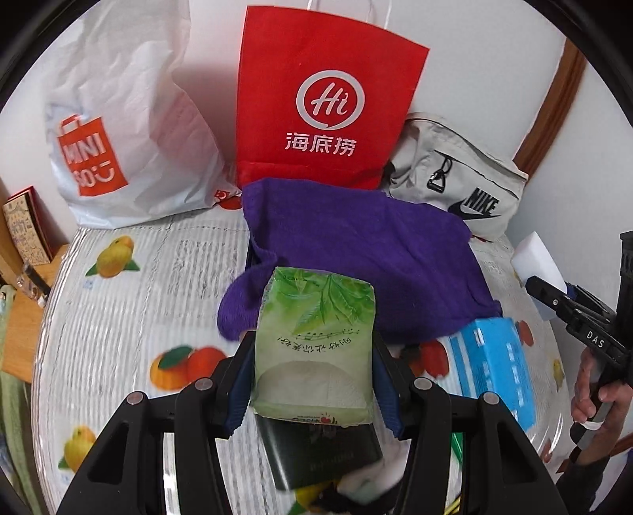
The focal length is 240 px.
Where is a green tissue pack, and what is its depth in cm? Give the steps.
Pixel: (315, 324)
Opposite edges: (255, 343), (371, 350)
Apparent span = sqrt((371 - 255)^2 + (350 - 343)^2) = 116 px
True span: about 5.1 cm
Depth = focal length * true span / apparent span = 240 * 5.1 / 116 = 10.6 cm
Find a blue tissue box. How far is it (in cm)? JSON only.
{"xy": [489, 356], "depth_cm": 20.2}
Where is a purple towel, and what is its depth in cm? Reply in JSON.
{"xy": [412, 251], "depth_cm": 32.9}
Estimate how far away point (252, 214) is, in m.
0.266
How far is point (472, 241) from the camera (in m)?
0.409
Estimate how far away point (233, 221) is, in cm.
30.4
